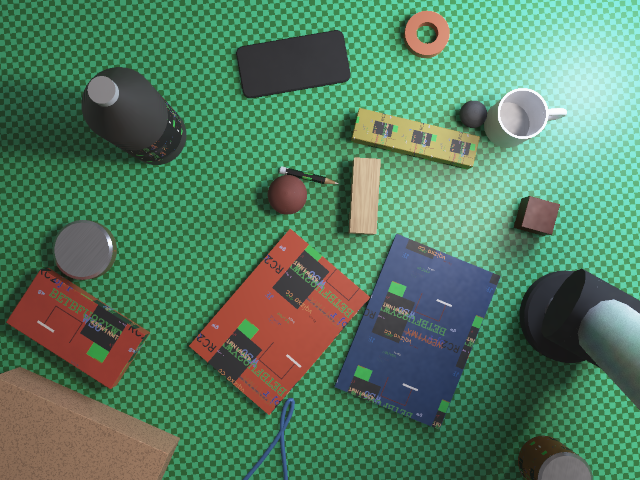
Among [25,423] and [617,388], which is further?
[617,388]

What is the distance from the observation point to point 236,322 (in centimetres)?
115.6

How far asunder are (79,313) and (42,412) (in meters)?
0.14

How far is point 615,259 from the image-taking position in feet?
3.88

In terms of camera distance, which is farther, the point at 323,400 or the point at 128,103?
the point at 323,400

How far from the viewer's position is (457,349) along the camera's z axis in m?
1.16

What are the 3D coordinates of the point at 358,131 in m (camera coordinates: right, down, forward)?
(0.055, -0.154, 1.142)

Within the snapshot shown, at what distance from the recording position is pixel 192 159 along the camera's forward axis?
117.8 cm

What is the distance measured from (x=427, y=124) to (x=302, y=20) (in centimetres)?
24.3

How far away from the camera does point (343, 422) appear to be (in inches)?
46.06

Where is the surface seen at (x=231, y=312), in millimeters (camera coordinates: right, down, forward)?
(-127, 104, 1156)

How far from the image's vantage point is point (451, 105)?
3.887 ft

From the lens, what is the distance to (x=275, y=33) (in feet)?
3.89

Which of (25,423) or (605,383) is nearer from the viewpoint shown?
(25,423)

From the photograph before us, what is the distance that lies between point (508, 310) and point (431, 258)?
138mm

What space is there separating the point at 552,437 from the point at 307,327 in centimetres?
39.0

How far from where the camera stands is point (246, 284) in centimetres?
115.8
